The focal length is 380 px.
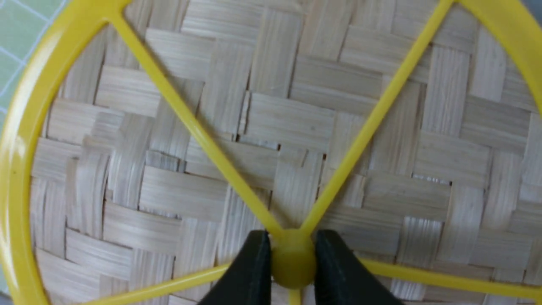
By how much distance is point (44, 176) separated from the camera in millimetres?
130

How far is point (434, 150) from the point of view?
0.407ft

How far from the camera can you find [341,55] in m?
0.124

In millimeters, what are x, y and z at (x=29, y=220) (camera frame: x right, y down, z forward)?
(-85, 21, 131)

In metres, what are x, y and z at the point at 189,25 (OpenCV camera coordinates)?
(-0.029, -0.044, 0.127)

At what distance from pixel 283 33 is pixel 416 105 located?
0.049m

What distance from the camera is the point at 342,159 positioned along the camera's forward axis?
122mm

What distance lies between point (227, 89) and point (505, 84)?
0.298 ft

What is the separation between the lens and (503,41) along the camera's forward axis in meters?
0.126

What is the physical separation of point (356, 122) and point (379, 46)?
0.026 metres

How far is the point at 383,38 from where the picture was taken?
124mm

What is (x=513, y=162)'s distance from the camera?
12.4cm

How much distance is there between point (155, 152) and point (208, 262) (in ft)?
0.130

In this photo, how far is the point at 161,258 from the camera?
12.6cm

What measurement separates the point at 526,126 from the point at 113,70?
137 millimetres

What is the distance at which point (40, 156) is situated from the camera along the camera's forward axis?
12.9 centimetres

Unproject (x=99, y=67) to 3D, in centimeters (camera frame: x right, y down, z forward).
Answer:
(-6.0, -3.1, 13.0)

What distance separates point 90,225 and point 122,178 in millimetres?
20
